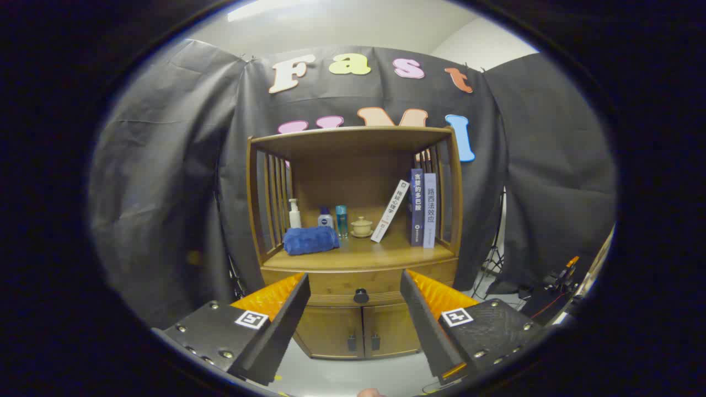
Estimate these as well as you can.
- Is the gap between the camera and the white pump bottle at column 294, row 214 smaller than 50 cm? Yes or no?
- No
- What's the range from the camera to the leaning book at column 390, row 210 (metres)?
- 0.591 m
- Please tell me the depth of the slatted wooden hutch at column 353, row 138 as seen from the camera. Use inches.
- 18.4 in
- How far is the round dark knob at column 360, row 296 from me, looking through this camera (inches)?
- 15.9 in
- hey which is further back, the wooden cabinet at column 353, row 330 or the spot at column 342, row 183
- The spot at column 342, row 183
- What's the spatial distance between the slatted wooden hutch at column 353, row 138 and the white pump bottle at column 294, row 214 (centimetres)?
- 39.3 cm
